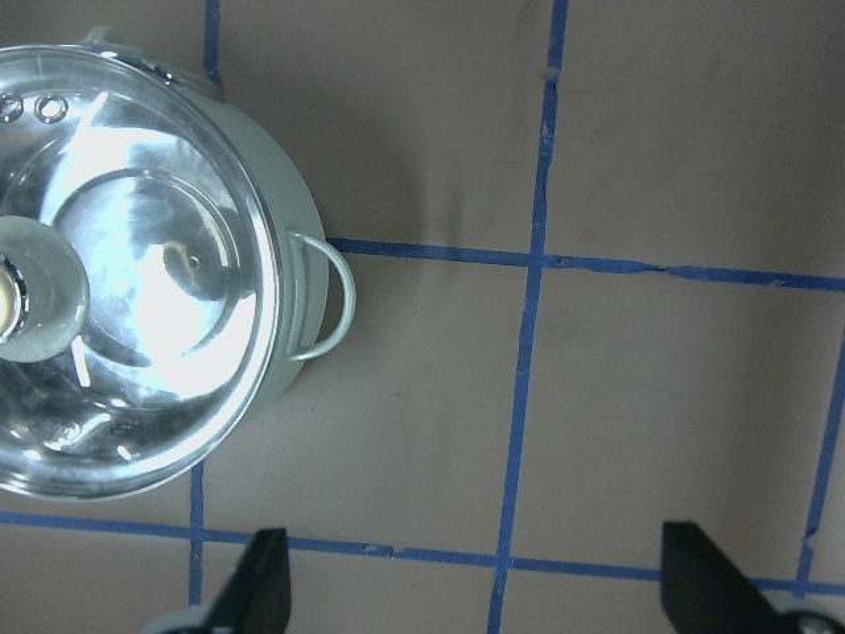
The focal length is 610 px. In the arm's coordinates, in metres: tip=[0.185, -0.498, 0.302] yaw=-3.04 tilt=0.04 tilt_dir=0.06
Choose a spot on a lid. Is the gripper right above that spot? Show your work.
Lid: at (112, 161)
Spot straight below the gripper: (457, 358)
Error right in the image ≈ -0.221 m
Error up in the image ≈ 0.140 m
Image right, in the arm's axes = (cos(yaw), sin(yaw)) = (cos(-3.04), sin(-3.04)) = (-0.995, -0.101)
Image up, in the arm's axes = (-sin(yaw), cos(yaw)) = (0.101, -0.995)
Move = error right × image right + error up × image up = -0.221 × (-0.995, -0.101) + 0.140 × (0.101, -0.995) = (0.234, -0.117) m
New position = tip + move = (0.185, -0.498) + (0.234, -0.117) = (0.419, -0.615) m
Length of the move = √(0.234² + (-0.117)²) = 0.262 m
Lined up (within 0.02 m)? 0.262 ≥ 0.02, so no
